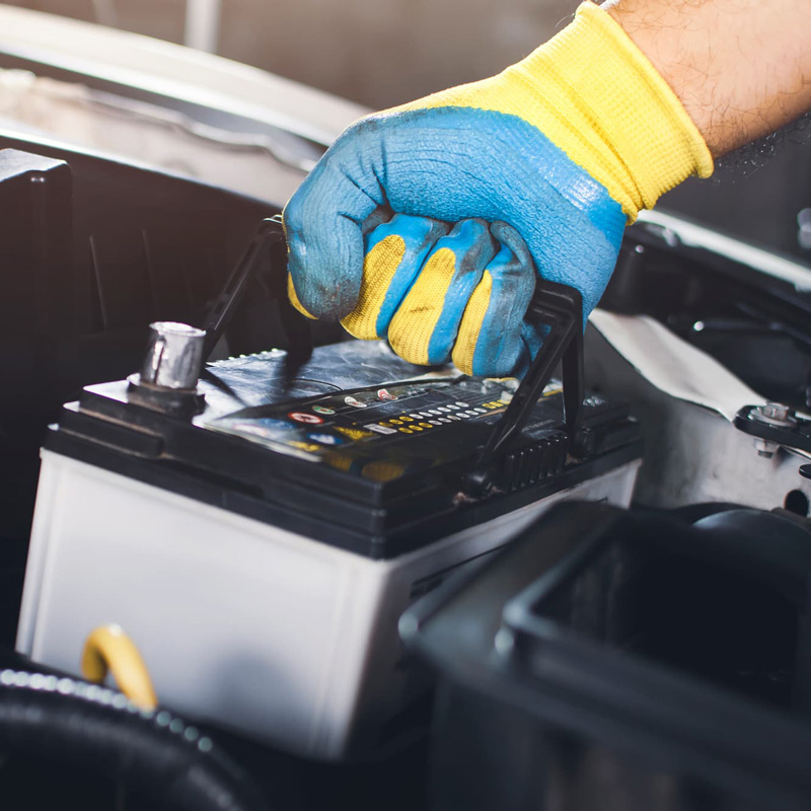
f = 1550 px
The length of the car battery is what (m)? Reply in plain English.
Answer:
It measures roughly 0.210m.
camera to the car battery distance pls
[m] Reply in plain English.
Answer:
Maybe 0.487m.
I need the actual distance from the car battery @ (294, 526) to the black battery top @ (343, 443), not the on-screen one. [m] Reply in plain English.
Answer:
It's about 0.042m.
